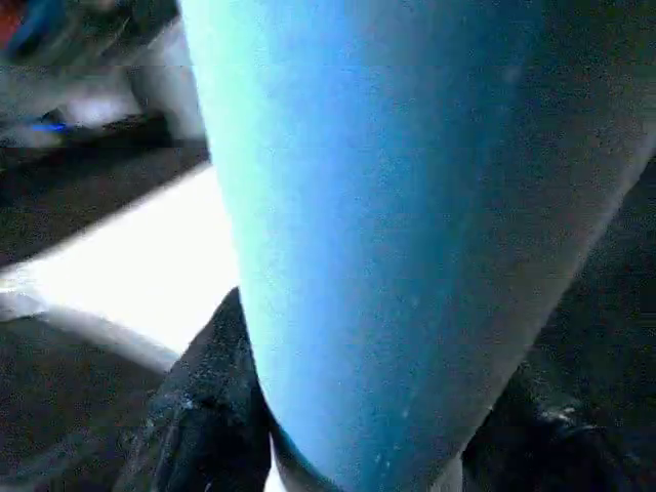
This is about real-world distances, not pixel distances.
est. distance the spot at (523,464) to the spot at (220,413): 5 cm
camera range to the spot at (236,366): 7 cm
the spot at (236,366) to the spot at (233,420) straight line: 1 cm
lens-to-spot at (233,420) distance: 6 cm
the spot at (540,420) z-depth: 6 cm
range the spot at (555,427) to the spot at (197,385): 6 cm
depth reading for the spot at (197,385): 6 cm
